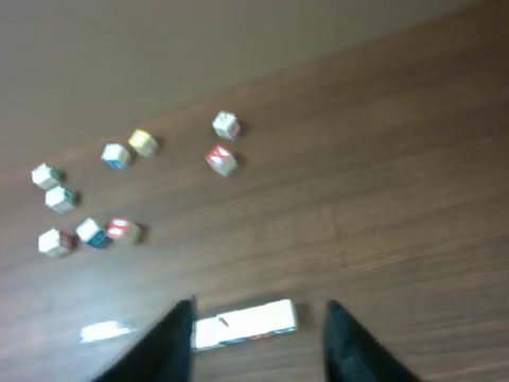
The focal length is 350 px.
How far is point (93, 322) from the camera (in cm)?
48.0
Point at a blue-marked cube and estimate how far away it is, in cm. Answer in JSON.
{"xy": [116, 157], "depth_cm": 60.0}
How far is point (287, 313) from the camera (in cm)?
38.7
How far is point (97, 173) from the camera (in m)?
0.635
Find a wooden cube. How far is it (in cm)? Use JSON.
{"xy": [56, 242], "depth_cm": 53.8}
